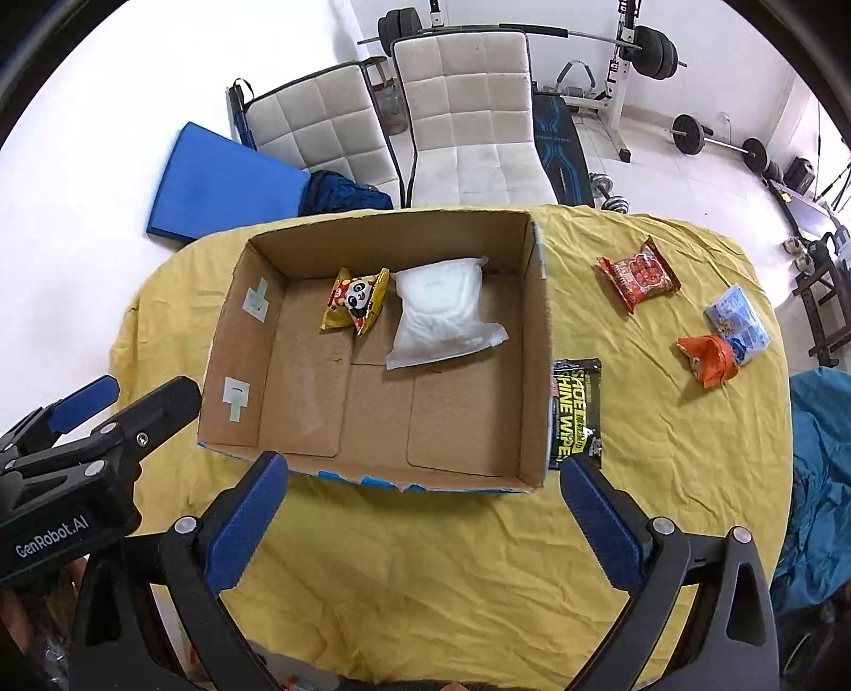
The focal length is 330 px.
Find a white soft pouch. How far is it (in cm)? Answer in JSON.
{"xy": [442, 314], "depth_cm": 31.5}
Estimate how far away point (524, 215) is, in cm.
28.3
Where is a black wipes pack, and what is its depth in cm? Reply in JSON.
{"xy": [577, 415], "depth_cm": 31.6}
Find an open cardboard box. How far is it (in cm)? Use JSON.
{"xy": [537, 330], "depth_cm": 28.2}
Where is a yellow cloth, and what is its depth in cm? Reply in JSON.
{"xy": [665, 479], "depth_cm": 27.6}
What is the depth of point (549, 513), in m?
0.296
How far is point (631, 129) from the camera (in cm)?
137.1
